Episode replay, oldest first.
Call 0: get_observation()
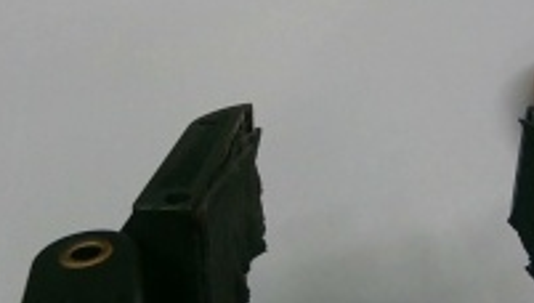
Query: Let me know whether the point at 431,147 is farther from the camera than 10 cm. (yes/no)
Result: yes
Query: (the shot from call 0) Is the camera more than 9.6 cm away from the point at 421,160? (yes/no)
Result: yes
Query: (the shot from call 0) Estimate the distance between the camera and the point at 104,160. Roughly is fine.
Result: 22 cm
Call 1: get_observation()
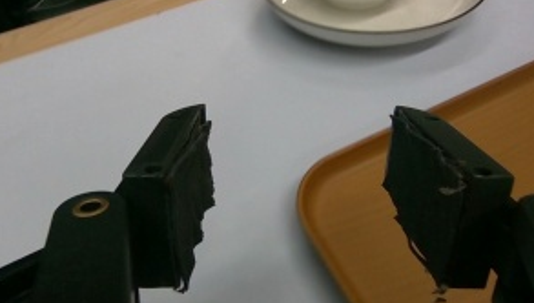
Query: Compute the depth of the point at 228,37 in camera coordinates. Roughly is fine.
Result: 33 cm
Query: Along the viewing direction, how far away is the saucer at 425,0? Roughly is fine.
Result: 32 cm
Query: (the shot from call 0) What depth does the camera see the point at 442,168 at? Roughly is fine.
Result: 19 cm
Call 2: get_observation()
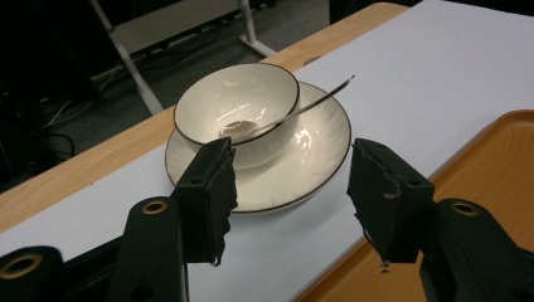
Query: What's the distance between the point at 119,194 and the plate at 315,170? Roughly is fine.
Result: 21 cm
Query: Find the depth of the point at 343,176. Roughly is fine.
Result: 26 cm
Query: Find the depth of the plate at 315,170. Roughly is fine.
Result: 26 cm
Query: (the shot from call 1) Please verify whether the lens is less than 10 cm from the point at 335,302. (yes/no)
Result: no
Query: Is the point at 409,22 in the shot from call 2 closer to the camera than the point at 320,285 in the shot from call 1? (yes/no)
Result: no
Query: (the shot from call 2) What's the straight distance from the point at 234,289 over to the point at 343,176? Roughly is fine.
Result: 14 cm
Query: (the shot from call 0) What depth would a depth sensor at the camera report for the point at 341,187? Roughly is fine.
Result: 19 cm
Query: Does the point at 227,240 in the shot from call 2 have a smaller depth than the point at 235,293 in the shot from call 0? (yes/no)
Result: no
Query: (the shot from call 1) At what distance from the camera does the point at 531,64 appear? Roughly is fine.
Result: 26 cm
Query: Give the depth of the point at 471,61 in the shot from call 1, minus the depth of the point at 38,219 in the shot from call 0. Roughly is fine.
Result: 8 cm
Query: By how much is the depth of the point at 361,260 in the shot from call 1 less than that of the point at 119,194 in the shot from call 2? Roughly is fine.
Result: 9 cm
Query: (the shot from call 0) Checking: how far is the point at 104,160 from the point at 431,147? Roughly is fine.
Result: 12 cm
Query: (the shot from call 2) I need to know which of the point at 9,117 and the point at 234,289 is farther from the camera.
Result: the point at 9,117
